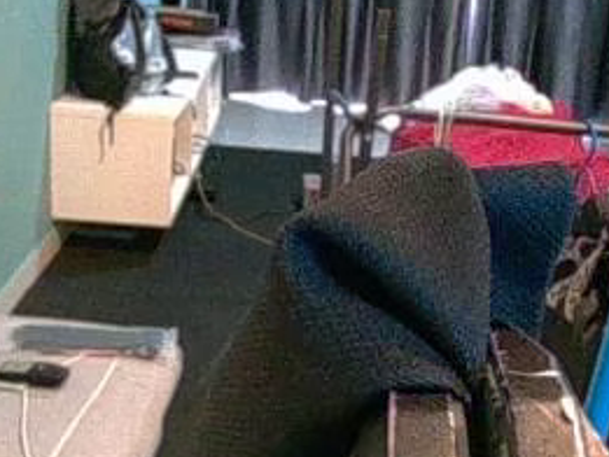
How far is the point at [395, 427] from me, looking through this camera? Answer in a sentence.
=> The photo places the point at [395, 427] at a depth of 7.9 cm.
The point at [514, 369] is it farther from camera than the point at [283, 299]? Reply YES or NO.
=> NO
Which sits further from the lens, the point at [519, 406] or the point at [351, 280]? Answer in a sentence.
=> For the point at [351, 280] versus the point at [519, 406], the deeper object is the point at [351, 280].
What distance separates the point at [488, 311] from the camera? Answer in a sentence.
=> Looking through the camera, the point at [488, 311] is about 9.3 cm away.
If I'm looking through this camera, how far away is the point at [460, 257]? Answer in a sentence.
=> From the lens, the point at [460, 257] is about 10.0 cm away.
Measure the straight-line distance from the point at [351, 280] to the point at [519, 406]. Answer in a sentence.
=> A straight line from the point at [351, 280] to the point at [519, 406] would be 2.9 cm long.
